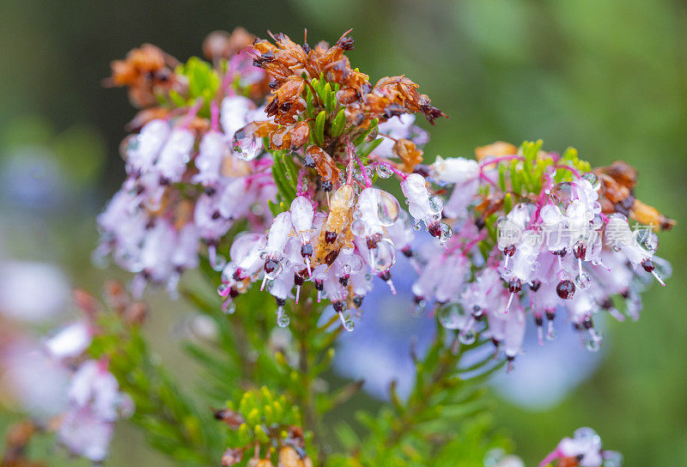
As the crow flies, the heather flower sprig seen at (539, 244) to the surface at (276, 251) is 0.028 m.
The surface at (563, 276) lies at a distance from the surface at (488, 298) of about 0.010 m.
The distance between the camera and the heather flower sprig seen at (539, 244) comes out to 0.110 m.
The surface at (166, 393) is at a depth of 0.142 m.
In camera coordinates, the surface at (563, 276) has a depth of 0.111 m.
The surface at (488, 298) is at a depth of 0.117 m.
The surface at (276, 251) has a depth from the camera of 0.107 m.
